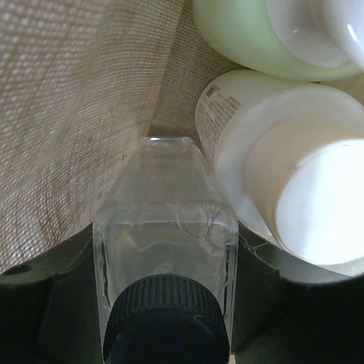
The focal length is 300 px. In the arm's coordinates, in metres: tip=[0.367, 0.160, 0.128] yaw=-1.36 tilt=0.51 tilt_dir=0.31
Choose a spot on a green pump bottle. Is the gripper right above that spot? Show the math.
Green pump bottle: pixel (254, 39)
Going straight down, the gripper lands at: (166, 216)
Gap right in the picture ≈ 0.030 m
Gap up in the picture ≈ 0.079 m
Picture right, in the arm's axes = (cos(yaw), sin(yaw)) = (cos(-1.36), sin(-1.36)) = (0.209, -0.978)
Picture up, in the arm's axes = (-sin(yaw), cos(yaw)) = (0.978, 0.209)
Move = gap right × picture right + gap up × picture up = 0.030 × (0.209, -0.978) + 0.079 × (0.978, 0.209) = (0.084, -0.013) m
Target = tip + move = (0.367, 0.160) + (0.084, -0.013) = (0.451, 0.147) m
Length of the move = √(0.084² + (-0.013)²) = 0.085 m
Lined up (within 0.02 m)? 0.085 ≥ 0.02, so no
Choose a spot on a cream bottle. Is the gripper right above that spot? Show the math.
Cream bottle: pixel (307, 174)
Going straight down, the gripper lands at: (166, 216)
Gap right in the picture ≈ 0.045 m
Gap up in the picture ≈ 0.040 m
Picture right, in the arm's axes = (cos(yaw), sin(yaw)) = (cos(-1.36), sin(-1.36)) = (0.209, -0.978)
Picture up, in the arm's axes = (-sin(yaw), cos(yaw)) = (0.978, 0.209)
Move = gap right × picture right + gap up × picture up = 0.045 × (0.209, -0.978) + 0.040 × (0.978, 0.209) = (0.049, -0.036) m
Target = tip + move = (0.367, 0.160) + (0.049, -0.036) = (0.416, 0.124) m
Length of the move = √(0.049² + (-0.036)²) = 0.061 m
Lined up (within 0.02 m)? 0.061 ≥ 0.02, so no
